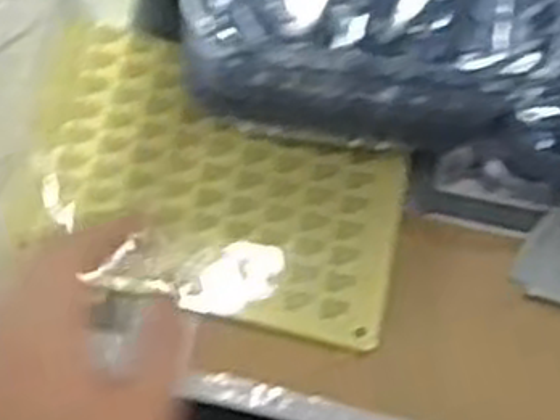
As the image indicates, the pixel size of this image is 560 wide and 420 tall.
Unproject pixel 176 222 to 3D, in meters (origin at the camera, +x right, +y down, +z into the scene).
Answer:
(-0.058, 0.007, 0.648)

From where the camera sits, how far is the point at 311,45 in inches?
20.78

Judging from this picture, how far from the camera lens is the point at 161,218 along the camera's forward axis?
25.39 inches

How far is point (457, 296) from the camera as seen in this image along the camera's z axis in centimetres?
67.6

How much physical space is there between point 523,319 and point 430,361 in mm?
56

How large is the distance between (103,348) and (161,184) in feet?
0.861

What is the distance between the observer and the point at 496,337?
67.3 cm

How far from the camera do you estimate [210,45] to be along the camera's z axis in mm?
542

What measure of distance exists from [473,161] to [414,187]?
0.122 feet

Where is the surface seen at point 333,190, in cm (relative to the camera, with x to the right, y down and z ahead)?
(3.0, -1.1, 66.4)

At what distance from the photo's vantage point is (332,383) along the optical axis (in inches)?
26.08

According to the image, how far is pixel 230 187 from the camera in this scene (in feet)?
2.162

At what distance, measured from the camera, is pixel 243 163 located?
0.662m

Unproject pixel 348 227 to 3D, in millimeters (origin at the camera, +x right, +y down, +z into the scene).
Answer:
(37, 9, 658)

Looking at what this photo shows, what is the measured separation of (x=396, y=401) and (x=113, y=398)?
12.13 inches

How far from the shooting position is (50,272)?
404mm
